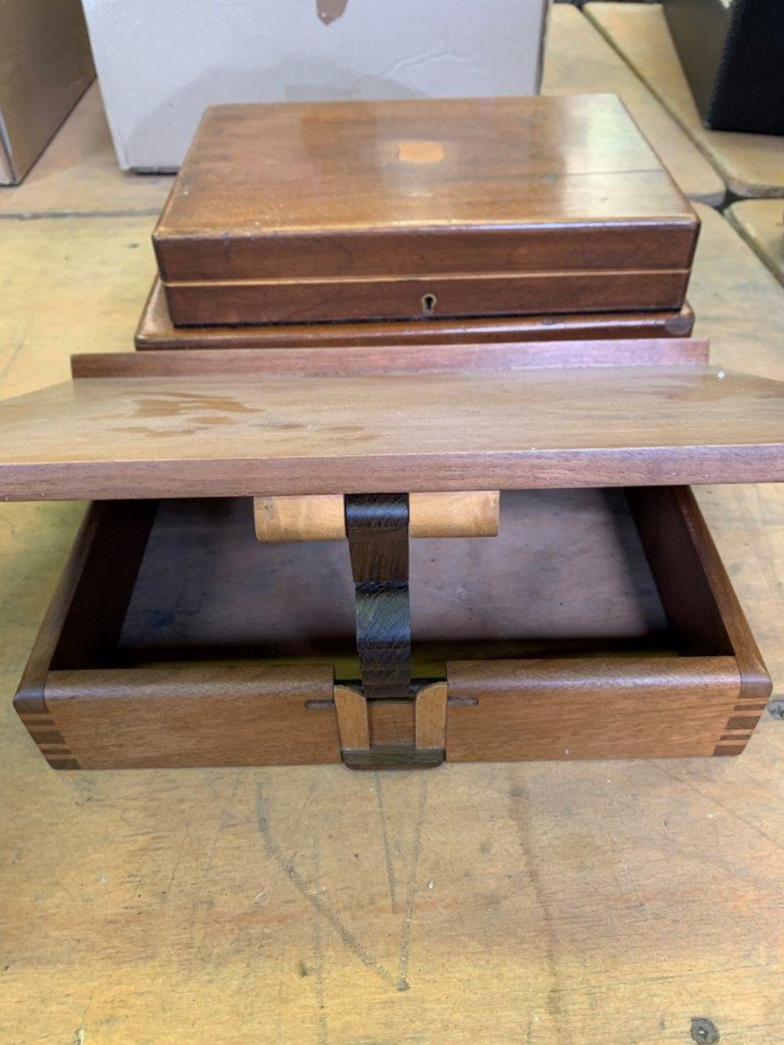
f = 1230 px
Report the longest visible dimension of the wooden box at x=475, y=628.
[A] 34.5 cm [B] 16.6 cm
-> A
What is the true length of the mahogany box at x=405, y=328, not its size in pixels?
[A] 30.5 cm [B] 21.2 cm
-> A
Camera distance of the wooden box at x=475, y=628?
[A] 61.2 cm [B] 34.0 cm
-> A
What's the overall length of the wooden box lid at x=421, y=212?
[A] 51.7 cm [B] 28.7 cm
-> B
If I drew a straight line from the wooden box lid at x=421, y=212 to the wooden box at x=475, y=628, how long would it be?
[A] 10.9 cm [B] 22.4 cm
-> B
